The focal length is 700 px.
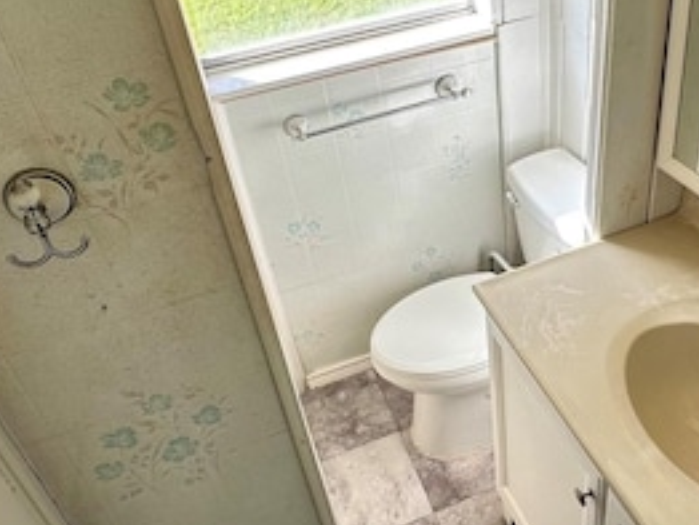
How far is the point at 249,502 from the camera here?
3.87ft

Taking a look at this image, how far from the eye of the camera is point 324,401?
2.34 m

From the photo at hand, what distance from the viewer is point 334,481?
2.11 metres

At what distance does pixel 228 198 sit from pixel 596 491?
0.75 metres

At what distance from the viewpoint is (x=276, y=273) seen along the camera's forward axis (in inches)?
80.8

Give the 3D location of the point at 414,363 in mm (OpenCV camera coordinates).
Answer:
(185, 256, 1886)

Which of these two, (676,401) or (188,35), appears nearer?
(188,35)

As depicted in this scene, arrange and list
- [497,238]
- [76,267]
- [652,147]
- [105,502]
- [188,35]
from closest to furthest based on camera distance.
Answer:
[188,35] < [76,267] < [105,502] < [652,147] < [497,238]

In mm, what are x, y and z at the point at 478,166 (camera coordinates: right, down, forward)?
(394, -293, 2041)

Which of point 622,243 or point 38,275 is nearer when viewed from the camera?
point 38,275

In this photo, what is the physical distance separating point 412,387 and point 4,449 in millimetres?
1136

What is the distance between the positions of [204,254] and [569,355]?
2.10 ft

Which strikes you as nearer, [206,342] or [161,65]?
[161,65]

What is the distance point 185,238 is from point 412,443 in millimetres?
1462

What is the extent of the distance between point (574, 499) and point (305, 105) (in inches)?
42.8

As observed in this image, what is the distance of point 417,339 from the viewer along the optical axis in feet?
6.39

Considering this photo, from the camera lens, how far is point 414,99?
184 centimetres

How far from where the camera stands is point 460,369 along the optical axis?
1852 millimetres

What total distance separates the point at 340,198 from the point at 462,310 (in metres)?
0.47

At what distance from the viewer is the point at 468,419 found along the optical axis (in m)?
2.01

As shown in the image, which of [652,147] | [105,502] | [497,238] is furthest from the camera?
[497,238]

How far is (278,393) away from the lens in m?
1.06

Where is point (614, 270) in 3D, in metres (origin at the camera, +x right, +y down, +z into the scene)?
(0.51, 0.01, 1.30)
